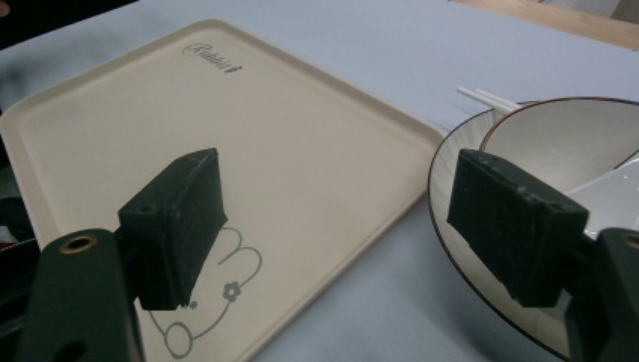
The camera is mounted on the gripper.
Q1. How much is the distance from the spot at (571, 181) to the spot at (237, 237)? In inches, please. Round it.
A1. 8 inches

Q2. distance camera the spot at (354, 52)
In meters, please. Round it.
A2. 0.35 meters

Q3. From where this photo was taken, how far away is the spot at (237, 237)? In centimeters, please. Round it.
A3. 22 centimeters

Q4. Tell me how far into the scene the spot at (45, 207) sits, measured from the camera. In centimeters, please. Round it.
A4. 26 centimeters

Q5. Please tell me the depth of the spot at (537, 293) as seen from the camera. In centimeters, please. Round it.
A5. 8 centimeters

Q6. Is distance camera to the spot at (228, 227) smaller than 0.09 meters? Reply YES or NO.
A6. NO

